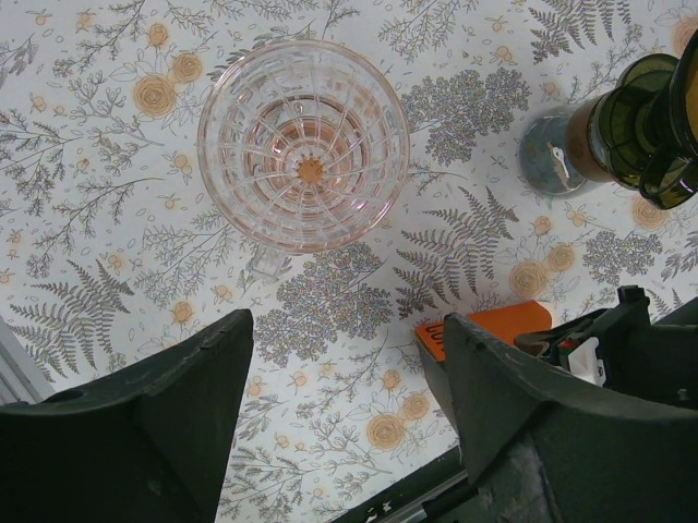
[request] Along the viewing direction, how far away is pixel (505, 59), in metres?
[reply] About 0.416 metres
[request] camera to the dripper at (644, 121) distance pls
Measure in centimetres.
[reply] About 28.2 centimetres
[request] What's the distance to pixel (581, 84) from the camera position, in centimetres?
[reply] About 42.2 centimetres
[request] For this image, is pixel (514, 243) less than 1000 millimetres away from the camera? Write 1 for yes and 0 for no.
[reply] 1
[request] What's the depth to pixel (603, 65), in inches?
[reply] About 16.6 inches
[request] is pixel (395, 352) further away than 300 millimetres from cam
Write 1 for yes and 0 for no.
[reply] 1
